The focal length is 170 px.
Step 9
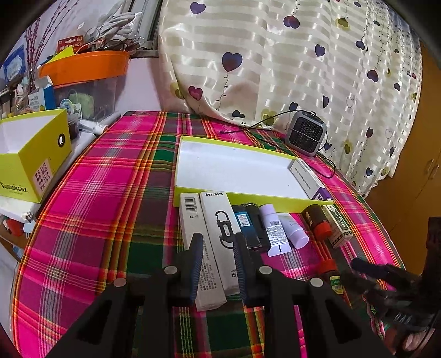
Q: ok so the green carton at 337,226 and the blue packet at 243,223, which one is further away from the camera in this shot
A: The green carton
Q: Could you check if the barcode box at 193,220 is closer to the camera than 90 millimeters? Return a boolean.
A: False
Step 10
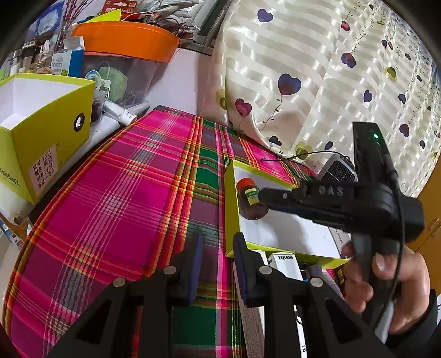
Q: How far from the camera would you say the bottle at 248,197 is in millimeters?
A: 209 millimeters
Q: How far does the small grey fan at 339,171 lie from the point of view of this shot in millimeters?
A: 425 millimeters
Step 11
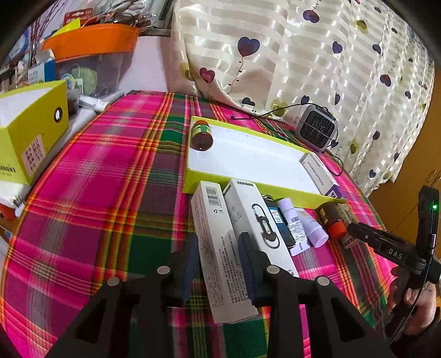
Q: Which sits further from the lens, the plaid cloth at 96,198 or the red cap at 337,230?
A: The red cap
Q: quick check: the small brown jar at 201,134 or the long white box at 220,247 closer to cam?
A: The long white box
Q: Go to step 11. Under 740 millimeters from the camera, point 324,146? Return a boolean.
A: True
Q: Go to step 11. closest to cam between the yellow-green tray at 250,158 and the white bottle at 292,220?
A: The white bottle
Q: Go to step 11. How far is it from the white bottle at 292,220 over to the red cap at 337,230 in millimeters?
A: 86 millimeters
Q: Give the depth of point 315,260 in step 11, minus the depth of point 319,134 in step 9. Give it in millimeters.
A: -269 millimeters
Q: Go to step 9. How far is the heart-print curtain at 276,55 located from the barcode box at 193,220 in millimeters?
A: 595 millimeters
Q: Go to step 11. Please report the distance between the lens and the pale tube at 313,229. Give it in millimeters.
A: 181 millimeters
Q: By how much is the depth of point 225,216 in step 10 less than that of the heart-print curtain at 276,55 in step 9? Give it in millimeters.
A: 200 millimeters
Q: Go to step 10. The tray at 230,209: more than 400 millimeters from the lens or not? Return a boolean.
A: False
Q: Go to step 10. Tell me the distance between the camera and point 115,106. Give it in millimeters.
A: 275 millimeters
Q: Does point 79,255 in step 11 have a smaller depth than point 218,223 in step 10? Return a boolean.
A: True
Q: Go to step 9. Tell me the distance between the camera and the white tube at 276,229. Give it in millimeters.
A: 203 millimeters
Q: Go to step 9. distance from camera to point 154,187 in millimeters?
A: 233 millimeters
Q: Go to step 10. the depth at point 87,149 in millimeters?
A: 202 millimeters
